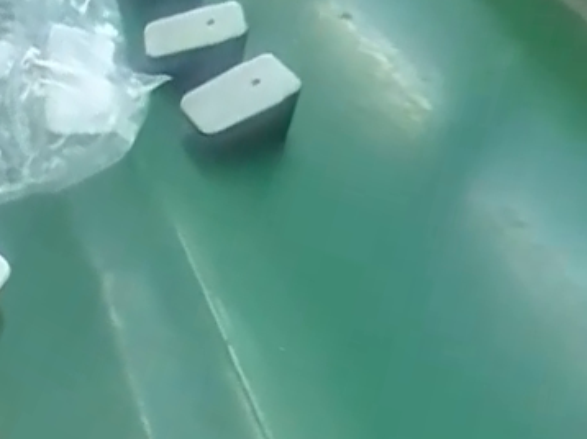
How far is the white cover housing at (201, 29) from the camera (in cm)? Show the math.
Opposite edges: (144, 42), (245, 16)
True size ≈ 7.4 cm
Size in pixels = √((245 − 144)² + (42 − 16)²) = 104 px
Focal length ≈ 940 px
Distance = focal length × true size / size in pixels = 940 × 7.4 / 104 = 66.9 cm
